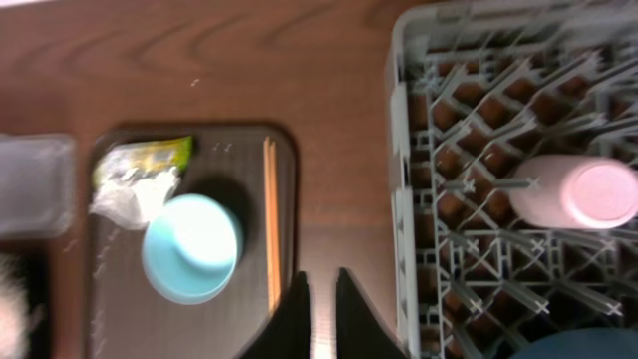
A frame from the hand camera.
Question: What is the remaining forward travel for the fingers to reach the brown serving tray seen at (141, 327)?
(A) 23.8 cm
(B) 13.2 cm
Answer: A

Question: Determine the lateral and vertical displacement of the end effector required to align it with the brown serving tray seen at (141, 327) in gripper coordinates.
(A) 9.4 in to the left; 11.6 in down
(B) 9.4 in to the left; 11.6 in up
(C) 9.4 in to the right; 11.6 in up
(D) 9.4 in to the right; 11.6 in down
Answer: A

